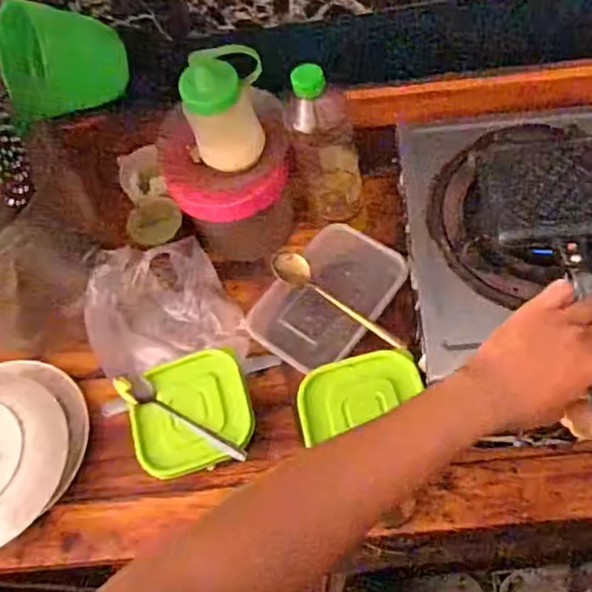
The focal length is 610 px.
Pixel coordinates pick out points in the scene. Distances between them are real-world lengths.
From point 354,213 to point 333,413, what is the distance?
0.292m

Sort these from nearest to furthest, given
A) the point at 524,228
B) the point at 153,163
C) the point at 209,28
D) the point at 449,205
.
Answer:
the point at 524,228, the point at 449,205, the point at 209,28, the point at 153,163

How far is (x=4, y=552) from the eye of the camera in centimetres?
65.8

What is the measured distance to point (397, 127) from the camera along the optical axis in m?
0.734

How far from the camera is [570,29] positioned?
764 millimetres

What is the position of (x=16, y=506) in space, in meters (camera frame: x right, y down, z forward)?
(-0.285, 0.220, 0.660)

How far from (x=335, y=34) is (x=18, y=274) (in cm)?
46.9

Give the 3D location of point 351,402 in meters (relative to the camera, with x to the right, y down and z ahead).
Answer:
(0.057, 0.105, 0.592)

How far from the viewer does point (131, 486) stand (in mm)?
710

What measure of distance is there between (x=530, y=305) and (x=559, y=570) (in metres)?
1.192

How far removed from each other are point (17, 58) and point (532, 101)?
0.572 meters

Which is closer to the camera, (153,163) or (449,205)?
(449,205)

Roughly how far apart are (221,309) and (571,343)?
1.506ft

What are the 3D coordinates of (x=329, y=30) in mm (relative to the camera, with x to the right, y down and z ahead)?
(45, -326, 757)

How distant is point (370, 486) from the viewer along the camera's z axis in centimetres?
42.5

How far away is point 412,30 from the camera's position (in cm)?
76.0

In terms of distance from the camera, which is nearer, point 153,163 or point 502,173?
point 502,173

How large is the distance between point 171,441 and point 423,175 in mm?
398

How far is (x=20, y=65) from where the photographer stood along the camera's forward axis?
0.639m

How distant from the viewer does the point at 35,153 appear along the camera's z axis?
0.686 meters

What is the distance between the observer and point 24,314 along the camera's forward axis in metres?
0.775

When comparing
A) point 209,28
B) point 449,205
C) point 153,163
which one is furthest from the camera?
point 153,163
